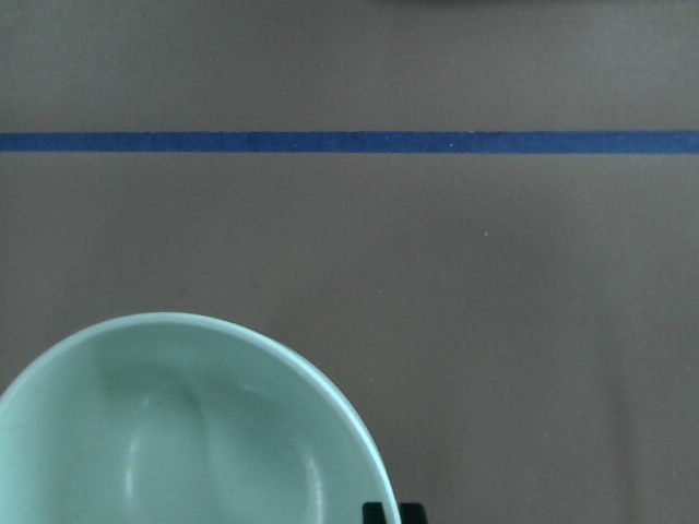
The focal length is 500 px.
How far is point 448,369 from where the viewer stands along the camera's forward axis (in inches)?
8.29

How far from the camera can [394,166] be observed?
22.3 centimetres

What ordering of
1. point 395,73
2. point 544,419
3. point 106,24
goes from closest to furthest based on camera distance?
point 544,419 → point 395,73 → point 106,24

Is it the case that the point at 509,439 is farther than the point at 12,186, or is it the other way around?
the point at 12,186

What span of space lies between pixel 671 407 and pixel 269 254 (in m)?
0.175

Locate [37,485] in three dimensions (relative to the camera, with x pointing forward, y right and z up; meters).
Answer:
(0.178, -0.111, -0.080)

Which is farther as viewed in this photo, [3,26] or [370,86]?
[3,26]

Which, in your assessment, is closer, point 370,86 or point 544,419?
point 544,419

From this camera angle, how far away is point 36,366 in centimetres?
17.1

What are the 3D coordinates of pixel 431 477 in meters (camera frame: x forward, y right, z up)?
(0.208, 0.033, -0.089)

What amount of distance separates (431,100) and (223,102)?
0.321 feet

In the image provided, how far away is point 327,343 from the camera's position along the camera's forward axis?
0.721 ft

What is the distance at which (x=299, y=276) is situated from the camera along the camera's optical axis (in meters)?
0.225

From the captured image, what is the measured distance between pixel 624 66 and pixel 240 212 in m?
0.177

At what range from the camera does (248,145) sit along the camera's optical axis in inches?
9.26

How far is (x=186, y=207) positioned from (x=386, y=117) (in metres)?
0.102

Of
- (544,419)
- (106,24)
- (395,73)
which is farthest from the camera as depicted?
(106,24)

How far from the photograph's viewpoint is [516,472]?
202 millimetres

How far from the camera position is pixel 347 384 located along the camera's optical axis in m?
0.217

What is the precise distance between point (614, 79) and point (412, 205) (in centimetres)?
9.9

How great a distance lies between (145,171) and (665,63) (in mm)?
235

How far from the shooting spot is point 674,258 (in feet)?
0.656

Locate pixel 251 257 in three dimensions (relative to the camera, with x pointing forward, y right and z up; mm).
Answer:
(230, -45, 2)
